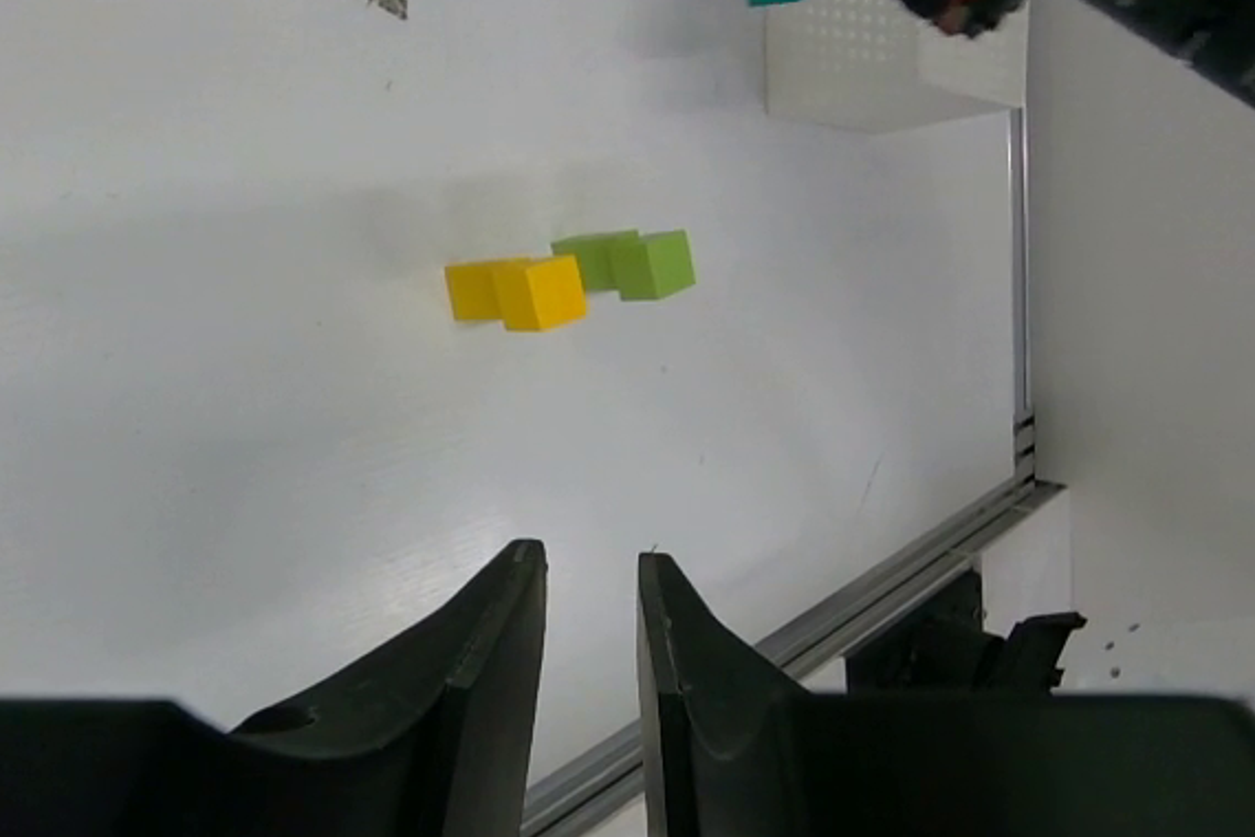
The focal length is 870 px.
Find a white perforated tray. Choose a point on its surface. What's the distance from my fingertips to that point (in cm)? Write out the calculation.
Where the fingertips would meet: at (585, 565), depth ≈ 14.9 cm
White perforated tray: at (864, 64), depth ≈ 45.9 cm
Ahead = object depth - fingertip depth = 45.9 - 14.9 = 31.0 cm
Right of the fingertips ≈ 13.6 cm
Down from the fingertips ≈ -23.2 cm
Distance = sqrt(ahead^2 + right^2 + down^2) = sqrt(31.0^2 + 13.6^2 + (-23.2)^2) = 41.0 cm
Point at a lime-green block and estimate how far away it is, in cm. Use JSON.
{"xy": [633, 263], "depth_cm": 37.9}
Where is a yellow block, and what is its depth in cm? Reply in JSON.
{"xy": [516, 291], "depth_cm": 34.1}
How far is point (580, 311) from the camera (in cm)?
34.9
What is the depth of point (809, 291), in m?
0.56
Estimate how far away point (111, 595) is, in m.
0.31
